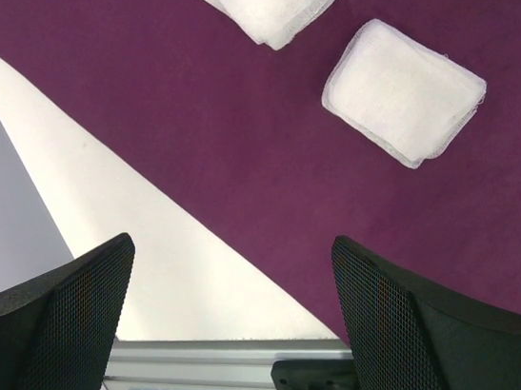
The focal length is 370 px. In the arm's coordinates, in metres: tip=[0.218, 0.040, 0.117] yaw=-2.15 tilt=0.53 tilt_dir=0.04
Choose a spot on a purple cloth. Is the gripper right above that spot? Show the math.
Purple cloth: pixel (216, 114)
Where the gripper would land: (286, 154)
Gap right in the picture ≈ -0.047 m
Gap up in the picture ≈ 0.022 m
Picture right, in the arm's axes = (cos(yaw), sin(yaw)) = (cos(-2.15), sin(-2.15)) = (-0.547, -0.837)
Picture up, in the arm's axes = (-sin(yaw), cos(yaw)) = (0.837, -0.547)
Move = gap right × picture right + gap up × picture up = -0.047 × (-0.547, -0.837) + 0.022 × (0.837, -0.547) = (0.044, 0.027) m
Goal = tip + move = (0.218, 0.040) + (0.044, 0.027) = (0.262, 0.067) m
Length of the move = √(0.044² + 0.027²) = 0.052 m
Lined up (within 0.02 m)? 0.052 ≥ 0.02, so no
